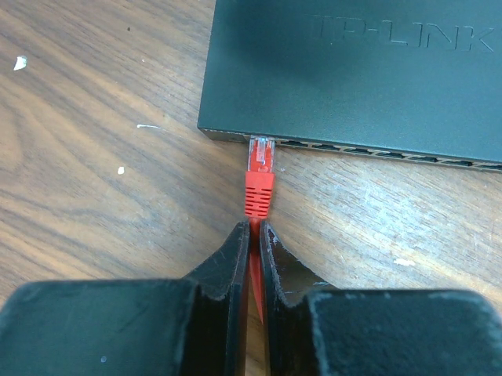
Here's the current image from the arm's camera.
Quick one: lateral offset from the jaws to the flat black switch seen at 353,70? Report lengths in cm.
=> 4.2 centimeters to the right.
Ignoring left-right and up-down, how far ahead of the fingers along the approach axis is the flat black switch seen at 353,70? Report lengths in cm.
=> 4.1 centimeters.
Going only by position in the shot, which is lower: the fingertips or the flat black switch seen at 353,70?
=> The fingertips.
